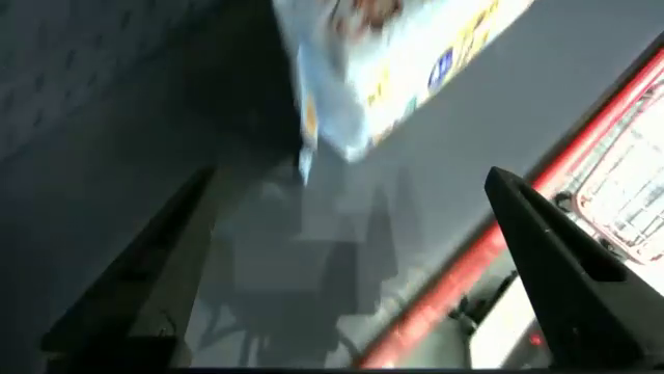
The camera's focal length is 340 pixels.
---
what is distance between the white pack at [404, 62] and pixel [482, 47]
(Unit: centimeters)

12.6 cm

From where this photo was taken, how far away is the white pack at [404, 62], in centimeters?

18.5 cm

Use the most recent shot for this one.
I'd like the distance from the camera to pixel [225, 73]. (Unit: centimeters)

29.6 cm

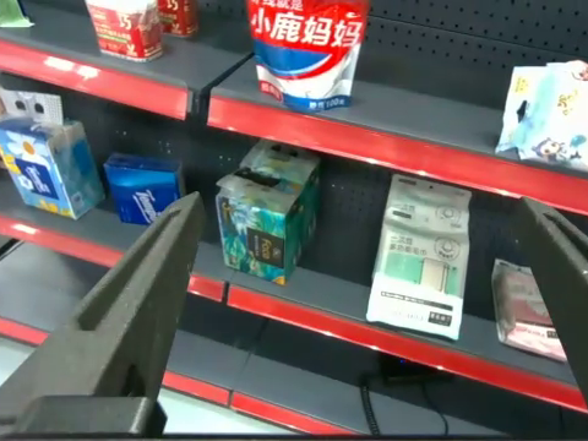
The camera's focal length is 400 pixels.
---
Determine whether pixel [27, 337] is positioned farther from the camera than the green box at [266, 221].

Yes

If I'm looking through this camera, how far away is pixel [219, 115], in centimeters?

56.1 cm

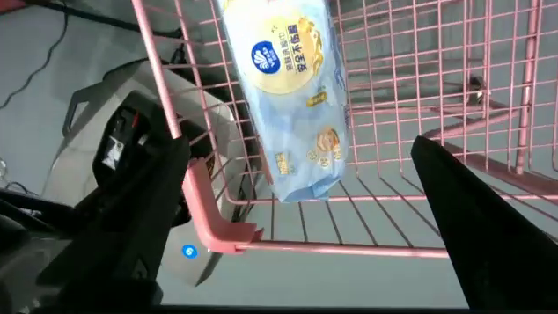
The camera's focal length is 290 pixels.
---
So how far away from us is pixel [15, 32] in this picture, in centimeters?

99.5 cm

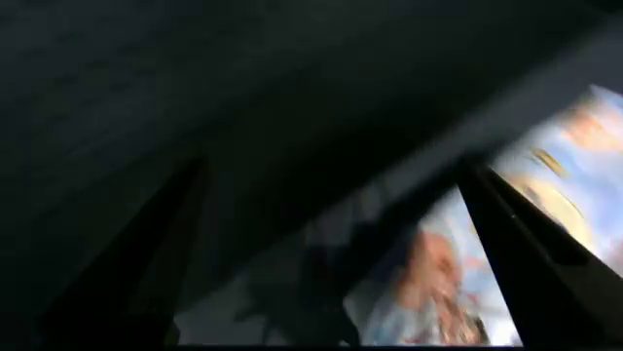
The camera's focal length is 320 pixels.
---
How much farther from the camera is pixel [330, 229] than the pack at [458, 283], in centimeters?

12.7 cm

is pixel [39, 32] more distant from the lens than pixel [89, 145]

No

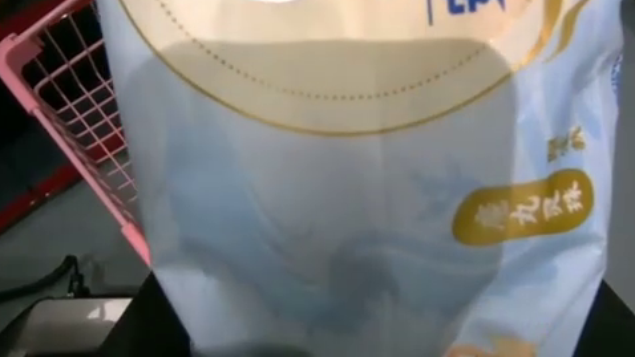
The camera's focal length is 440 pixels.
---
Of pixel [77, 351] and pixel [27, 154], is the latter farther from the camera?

Yes

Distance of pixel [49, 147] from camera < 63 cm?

No

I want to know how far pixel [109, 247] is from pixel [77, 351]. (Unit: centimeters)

32.4 cm

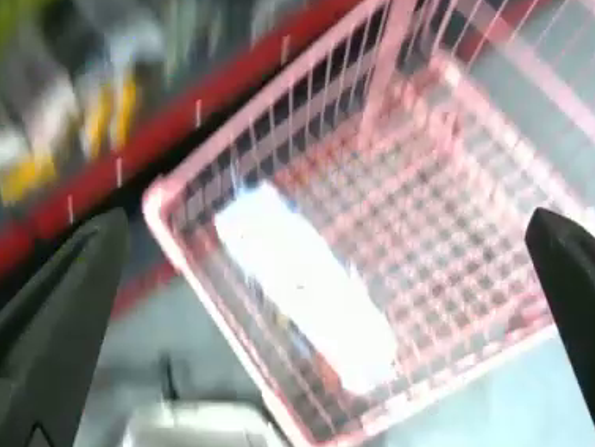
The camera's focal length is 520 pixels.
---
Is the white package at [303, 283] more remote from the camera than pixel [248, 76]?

No

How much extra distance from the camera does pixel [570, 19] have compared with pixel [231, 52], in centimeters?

42.5 cm

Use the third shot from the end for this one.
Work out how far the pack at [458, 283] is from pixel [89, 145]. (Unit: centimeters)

32.3 cm

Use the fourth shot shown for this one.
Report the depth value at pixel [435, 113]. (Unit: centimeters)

32.7 cm

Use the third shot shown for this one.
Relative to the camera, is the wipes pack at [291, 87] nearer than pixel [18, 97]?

Yes

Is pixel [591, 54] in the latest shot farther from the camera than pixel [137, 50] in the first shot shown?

Yes

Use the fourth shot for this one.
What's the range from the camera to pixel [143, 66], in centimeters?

28.0 cm

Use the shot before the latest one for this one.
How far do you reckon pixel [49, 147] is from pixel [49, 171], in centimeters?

5.7 cm

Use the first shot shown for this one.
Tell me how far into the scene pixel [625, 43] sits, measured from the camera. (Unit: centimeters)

26.2 cm

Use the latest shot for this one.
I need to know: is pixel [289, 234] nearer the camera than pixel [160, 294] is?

Yes

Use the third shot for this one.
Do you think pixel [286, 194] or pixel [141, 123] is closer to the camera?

Pixel [286, 194]

